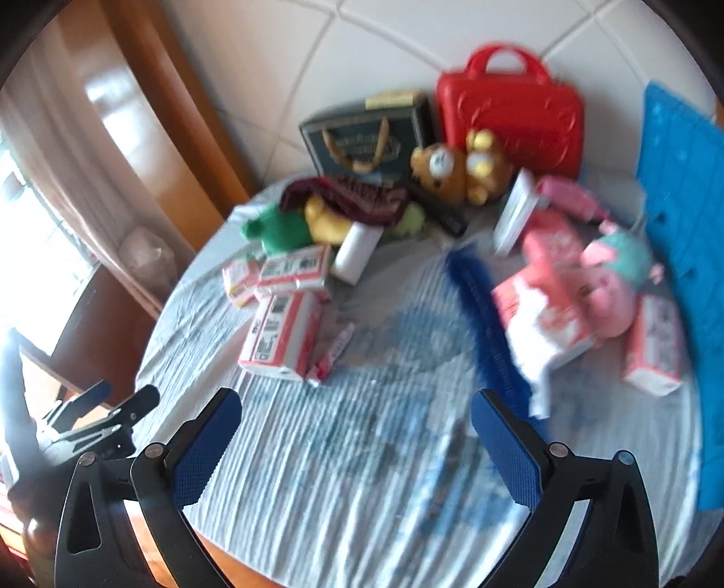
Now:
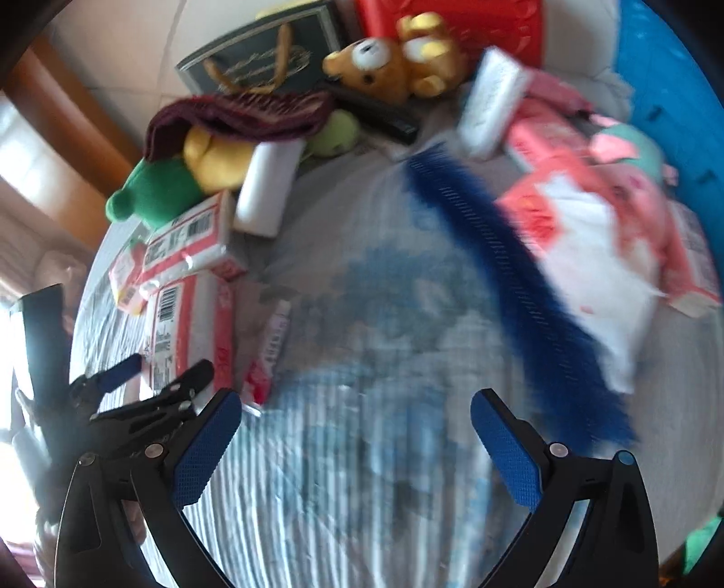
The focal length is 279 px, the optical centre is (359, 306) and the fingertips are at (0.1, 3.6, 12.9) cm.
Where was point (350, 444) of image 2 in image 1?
[367, 415]
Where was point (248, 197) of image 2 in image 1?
[343, 257]
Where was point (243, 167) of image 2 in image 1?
[343, 232]
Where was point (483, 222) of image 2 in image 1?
[483, 302]
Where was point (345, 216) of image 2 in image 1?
[402, 282]
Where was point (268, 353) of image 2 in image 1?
[334, 351]
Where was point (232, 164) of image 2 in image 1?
[336, 228]
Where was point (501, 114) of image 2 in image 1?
[518, 226]
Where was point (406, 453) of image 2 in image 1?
[398, 427]
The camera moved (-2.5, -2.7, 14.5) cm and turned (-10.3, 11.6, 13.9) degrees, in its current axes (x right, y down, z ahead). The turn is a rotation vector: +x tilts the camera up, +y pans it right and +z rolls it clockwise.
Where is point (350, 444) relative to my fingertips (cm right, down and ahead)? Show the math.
Match in image 1: (367, 415)
Lens distortion: small
With the camera's turn undone = (367, 415) rotated by (10.3, -11.6, -13.9) degrees = (331, 363)
Disparity in y = 363 - 444 = -81 px
Pixels from centre = 363 - 306 = 57 px
Depth = (focal length × move down - pixels from centre × move ahead) / disparity = (279 × (-2.7) - 57 × 14.5) / (-81) = (-753.3 - 826.5) / (-81) = -1579.8 / (-81) = 19.5 cm
Right of the camera ≈ -0.7 cm
Down from the camera ≈ 10.6 cm
From the fingertips = (right, down, depth) - fingertips = (-0.7, 10.6, 19.5) - (0.1, 3.6, 12.9) = (-0.8, 7.0, 6.6) cm
Would the fingertips close on that exact spot? no
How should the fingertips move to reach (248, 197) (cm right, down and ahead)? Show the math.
Match in image 1: (343, 257)
Lens distortion: too large to triangulate
Depth ≈ 22.1 cm
Right of the camera ≈ -9.9 cm
Down from the camera ≈ -9.6 cm
From the fingertips = (right, down, depth) - fingertips = (-9.9, -9.6, 22.1) - (0.1, 3.6, 12.9) = (-10.0, -13.2, 9.2) cm
Would the fingertips close on that exact spot? no
